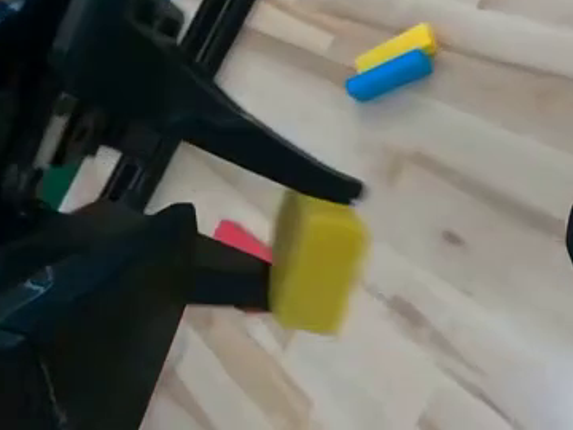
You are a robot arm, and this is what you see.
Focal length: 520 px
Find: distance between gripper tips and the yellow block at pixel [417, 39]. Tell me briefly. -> The gap is 35.9 centimeters.
